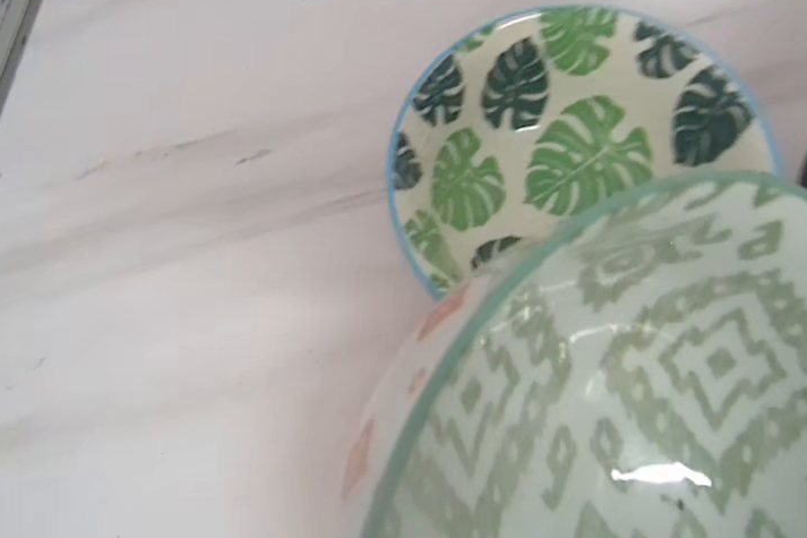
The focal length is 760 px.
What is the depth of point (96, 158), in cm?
33.5
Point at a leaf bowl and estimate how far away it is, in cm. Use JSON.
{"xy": [575, 103], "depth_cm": 28.6}
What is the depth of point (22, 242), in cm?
32.5
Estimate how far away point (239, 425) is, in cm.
29.2
